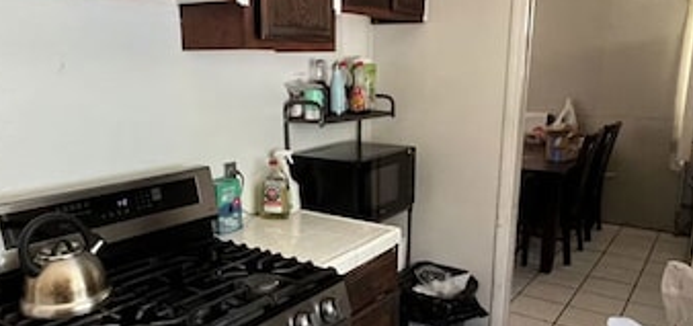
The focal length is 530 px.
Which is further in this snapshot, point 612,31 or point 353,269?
point 612,31

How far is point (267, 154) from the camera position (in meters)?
2.22

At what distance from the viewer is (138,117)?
1695 millimetres

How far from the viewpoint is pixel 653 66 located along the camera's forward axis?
180 inches

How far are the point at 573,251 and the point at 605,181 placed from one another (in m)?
0.99

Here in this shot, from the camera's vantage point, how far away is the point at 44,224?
4.23 feet

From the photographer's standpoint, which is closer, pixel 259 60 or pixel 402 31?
pixel 259 60

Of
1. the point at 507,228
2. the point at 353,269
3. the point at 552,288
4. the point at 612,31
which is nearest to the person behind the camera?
the point at 353,269

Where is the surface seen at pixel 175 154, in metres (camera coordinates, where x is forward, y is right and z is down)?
(1.83, -0.61, -0.03)

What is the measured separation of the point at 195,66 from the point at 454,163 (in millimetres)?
1335

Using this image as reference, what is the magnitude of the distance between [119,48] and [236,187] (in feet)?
2.13

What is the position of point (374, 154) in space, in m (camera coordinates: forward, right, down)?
(2.35, 0.11, -0.03)

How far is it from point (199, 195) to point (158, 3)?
2.12 ft

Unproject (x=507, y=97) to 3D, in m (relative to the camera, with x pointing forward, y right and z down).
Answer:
(2.41, 0.71, -0.29)

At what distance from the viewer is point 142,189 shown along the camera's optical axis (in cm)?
160

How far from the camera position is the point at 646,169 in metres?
4.69

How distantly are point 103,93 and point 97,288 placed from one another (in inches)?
25.3

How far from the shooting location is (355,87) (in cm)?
241

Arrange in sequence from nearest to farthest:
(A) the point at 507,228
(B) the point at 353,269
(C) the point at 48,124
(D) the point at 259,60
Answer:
(C) the point at 48,124
(B) the point at 353,269
(D) the point at 259,60
(A) the point at 507,228

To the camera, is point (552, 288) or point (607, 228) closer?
point (552, 288)

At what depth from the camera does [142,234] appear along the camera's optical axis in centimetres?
158

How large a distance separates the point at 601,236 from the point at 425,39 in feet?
9.53

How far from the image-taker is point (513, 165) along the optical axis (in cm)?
247
